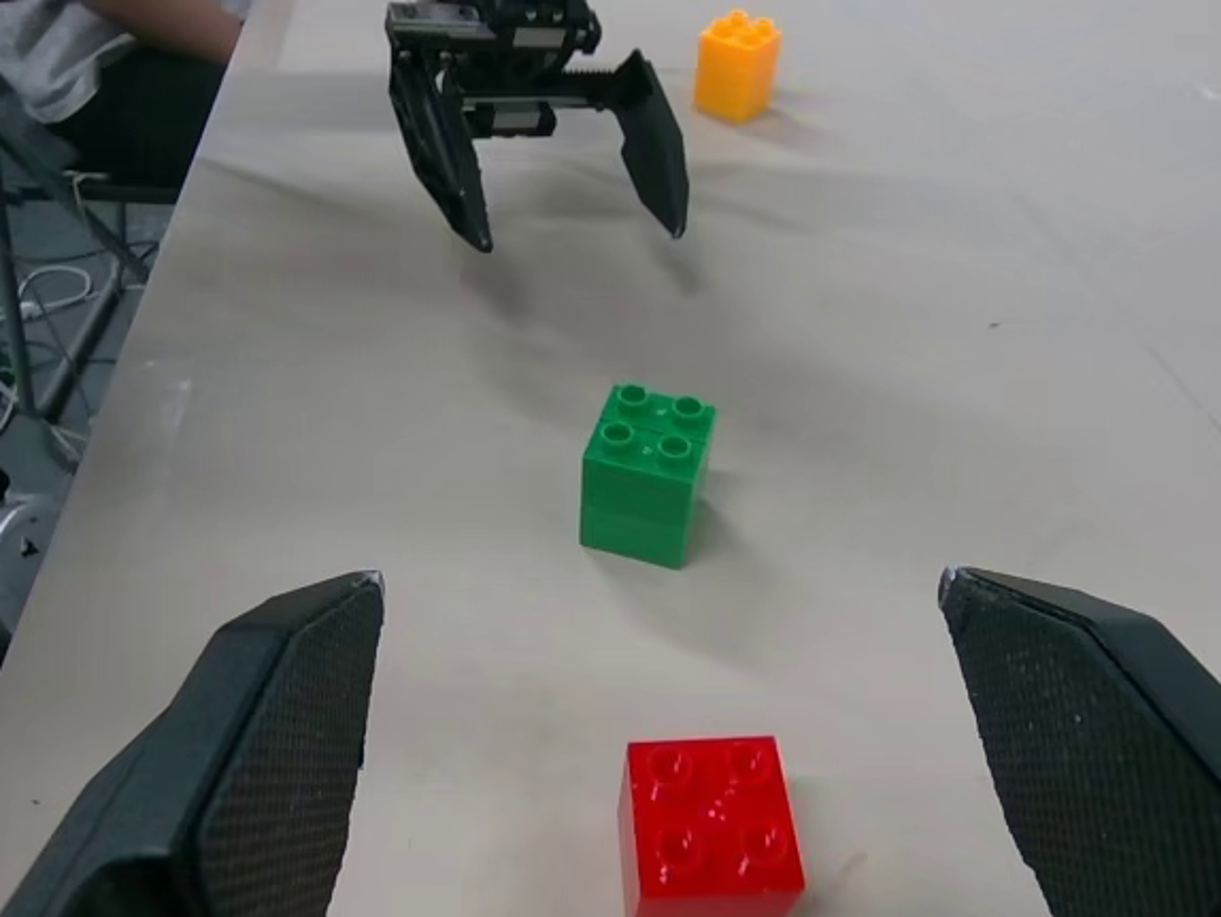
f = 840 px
Question: depth check: moving the red cube at 707,824 to the small studded yellow-orange plastic cube at 739,47, does it go closer to the camera or farther from it?
(A) farther
(B) closer
Answer: A

Question: Looking at the gripper camera image, is the studded green cube at 645,462 wider than 50 millimetres?
(A) Yes
(B) No
Answer: B

Question: The studded green cube at 645,462 is the goal; which way does the small studded yellow-orange plastic cube at 739,47 move relative to the camera: farther or closer?
(A) closer
(B) farther
Answer: A

Question: If the red cube at 707,824 is your reference, is the small studded yellow-orange plastic cube at 739,47 up or down in this image?
(A) down
(B) up
Answer: B

Question: To reach the red cube at 707,824 in this image, which way should the studded green cube at 645,462 go vertically?
(A) down
(B) up
Answer: A

